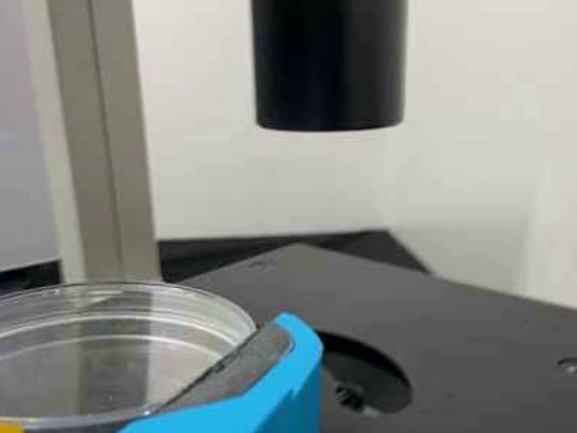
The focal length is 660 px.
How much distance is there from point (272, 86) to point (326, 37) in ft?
0.07

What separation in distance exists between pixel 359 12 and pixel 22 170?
12.81 inches

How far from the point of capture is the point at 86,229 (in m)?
0.32

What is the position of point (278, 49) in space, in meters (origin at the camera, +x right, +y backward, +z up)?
(-0.003, -0.196, 0.048)

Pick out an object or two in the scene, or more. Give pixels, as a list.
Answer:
- dish (73, 362)

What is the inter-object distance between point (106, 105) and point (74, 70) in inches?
0.84

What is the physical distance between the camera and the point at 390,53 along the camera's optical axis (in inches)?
7.76

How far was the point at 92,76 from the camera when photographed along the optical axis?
310 millimetres

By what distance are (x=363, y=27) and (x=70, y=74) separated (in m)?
0.16

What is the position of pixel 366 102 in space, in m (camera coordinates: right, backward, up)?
(0.023, -0.196, 0.033)

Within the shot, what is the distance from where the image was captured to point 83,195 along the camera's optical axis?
315 millimetres

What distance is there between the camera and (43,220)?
1.519ft

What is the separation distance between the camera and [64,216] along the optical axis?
31.9cm

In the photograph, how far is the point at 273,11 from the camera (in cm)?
19.4

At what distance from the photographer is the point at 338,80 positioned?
7.58 inches
